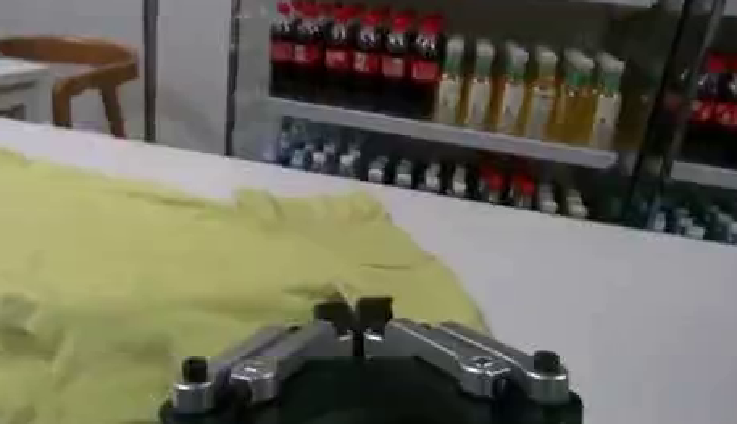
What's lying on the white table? A yellow-green cloth, likely a shirt
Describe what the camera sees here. A gripper is over a white table with a rumpled yellow-green cloth on it, with shelves of bottled drinks and a wooden chair in the background.
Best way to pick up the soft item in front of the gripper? Pinch an edge and lift gently
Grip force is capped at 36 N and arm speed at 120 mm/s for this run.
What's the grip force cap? 36 N
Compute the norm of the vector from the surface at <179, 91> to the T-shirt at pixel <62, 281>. ~183.3 centimeters
